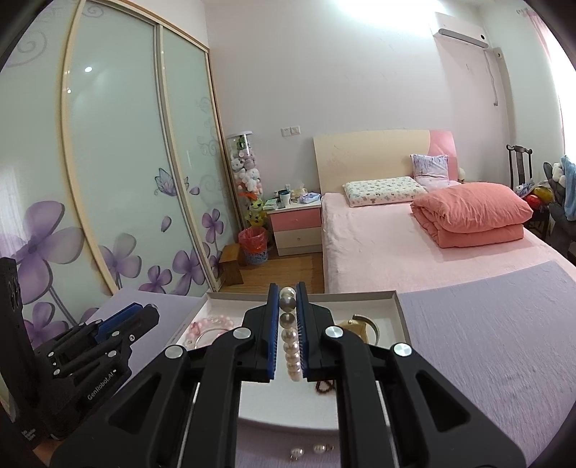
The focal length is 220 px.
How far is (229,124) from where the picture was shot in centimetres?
193.8

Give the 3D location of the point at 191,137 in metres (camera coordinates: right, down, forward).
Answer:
(-0.742, -0.741, 1.483)

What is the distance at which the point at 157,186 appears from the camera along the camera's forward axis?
1.15m

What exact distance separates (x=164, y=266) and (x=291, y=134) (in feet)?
5.08

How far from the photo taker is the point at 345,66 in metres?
1.58

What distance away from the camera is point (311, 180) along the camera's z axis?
2.07 m

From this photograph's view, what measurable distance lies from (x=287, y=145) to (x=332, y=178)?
0.52 meters

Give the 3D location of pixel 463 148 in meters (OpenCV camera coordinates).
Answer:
(1.860, -0.902, 1.663)

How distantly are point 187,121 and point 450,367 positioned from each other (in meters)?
1.87

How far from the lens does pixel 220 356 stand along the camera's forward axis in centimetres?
6.2

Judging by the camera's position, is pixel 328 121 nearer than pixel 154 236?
No

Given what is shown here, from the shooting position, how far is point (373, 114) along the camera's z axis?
5.677ft

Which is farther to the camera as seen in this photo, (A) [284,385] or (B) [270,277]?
(B) [270,277]

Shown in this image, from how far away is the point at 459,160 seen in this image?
1723 mm

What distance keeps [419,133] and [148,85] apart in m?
2.25

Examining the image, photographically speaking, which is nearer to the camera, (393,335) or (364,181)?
(393,335)

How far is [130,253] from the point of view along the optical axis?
902 millimetres
